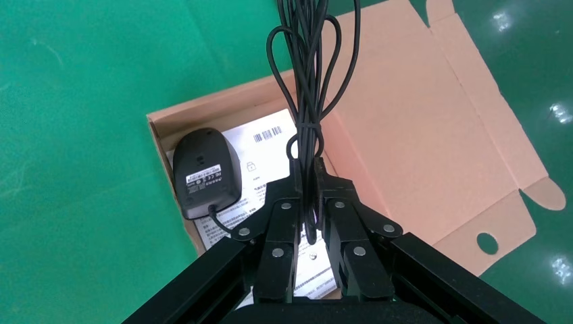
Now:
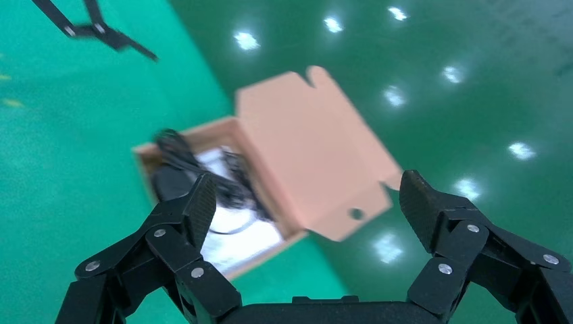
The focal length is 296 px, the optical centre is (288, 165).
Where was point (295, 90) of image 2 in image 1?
[400, 31]
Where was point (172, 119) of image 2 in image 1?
[208, 66]
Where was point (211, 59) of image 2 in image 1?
out of view
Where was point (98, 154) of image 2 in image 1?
[92, 121]
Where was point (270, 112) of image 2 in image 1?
[365, 66]
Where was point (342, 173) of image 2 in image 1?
[469, 176]
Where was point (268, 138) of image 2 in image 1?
[362, 111]
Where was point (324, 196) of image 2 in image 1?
[443, 215]
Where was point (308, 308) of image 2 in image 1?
on the gripper
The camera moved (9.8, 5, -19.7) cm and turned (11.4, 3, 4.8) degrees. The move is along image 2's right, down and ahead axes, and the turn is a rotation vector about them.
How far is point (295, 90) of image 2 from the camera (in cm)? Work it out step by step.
In image 1: (400, 31)
Lens distortion: small
Corrected for the turn = (400, 31) rotated by (-11.4, -3, -4.8) degrees = (368, 91)
Parallax in x = 368 - 295 = 73 px
Pixels from centre = 368 - 288 = 80 px
Depth = (focal length * move right - pixels from centre * move ahead) / parallax = (296 * 9.8 - 80 * (-19.7)) / 73 = (2900.8 - (-1576)) / 73 = 4476.8 / 73 = 61.3 cm
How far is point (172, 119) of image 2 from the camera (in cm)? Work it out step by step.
In image 1: (208, 66)
Lens distortion: small
Corrected for the turn = (208, 66) rotated by (-11.4, -3, -4.8) degrees = (189, 134)
Parallax in x = 189 - 172 = 17 px
Pixels from centre = 189 - 288 = -99 px
Depth = (focal length * move right - pixels from centre * move ahead) / parallax = (296 * 9.8 - (-99) * (-19.7)) / 17 = (2900.8 - 1950.3) / 17 = 950.5 / 17 = 55.9 cm
